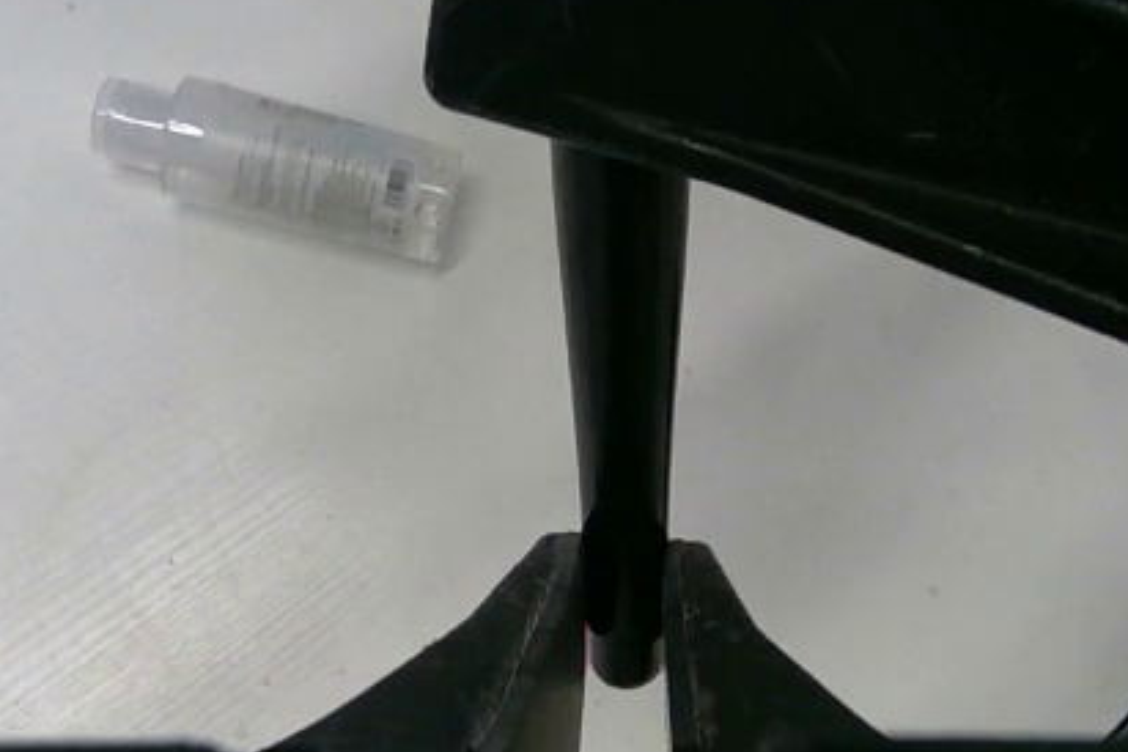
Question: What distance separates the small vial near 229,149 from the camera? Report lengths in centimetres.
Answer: Approximately 34.3 centimetres.

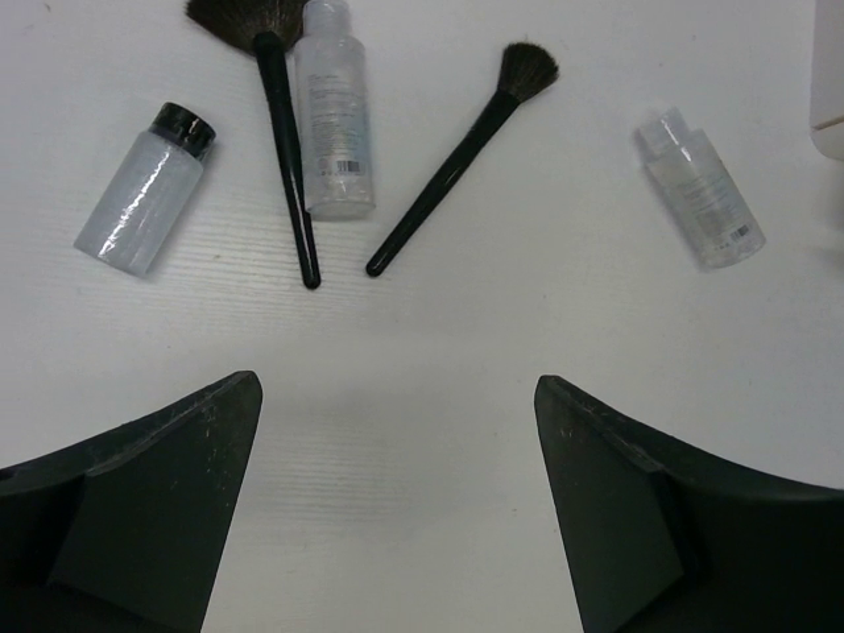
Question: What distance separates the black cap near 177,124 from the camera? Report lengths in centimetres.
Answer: Approximately 26.3 centimetres.

